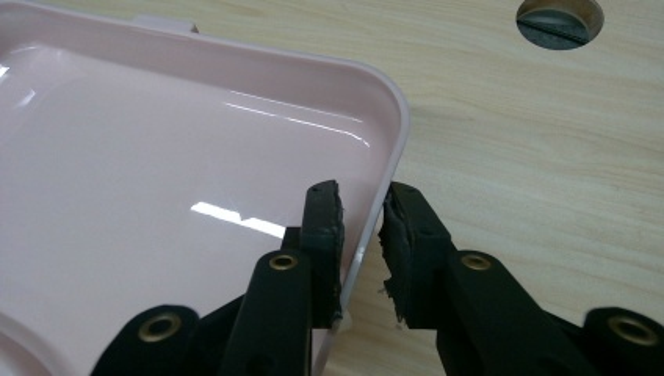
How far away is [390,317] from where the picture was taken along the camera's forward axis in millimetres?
180

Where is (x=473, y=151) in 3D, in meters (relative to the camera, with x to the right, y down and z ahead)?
(0.084, -0.021, 0.200)

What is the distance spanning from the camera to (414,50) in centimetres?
23.0

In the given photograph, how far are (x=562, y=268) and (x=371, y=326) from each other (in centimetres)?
10.2

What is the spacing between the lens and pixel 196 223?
0.158 metres

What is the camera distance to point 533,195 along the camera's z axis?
18.6 centimetres

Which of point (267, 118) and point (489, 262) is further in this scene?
point (267, 118)

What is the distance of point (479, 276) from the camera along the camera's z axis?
0.066 m

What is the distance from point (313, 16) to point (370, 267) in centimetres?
18.9

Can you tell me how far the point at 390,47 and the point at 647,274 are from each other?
19.2 cm

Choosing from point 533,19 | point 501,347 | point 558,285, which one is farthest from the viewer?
point 533,19

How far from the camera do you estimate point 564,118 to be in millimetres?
196

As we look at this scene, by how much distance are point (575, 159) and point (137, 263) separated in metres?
0.231

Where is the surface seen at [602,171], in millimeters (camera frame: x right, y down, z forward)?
(147, -9, 183)

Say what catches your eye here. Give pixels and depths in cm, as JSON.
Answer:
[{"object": "lid", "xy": [157, 157], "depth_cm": 17.3}]

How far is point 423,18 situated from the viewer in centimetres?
23.7

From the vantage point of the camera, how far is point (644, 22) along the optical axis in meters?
0.206

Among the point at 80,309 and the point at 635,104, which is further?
the point at 635,104
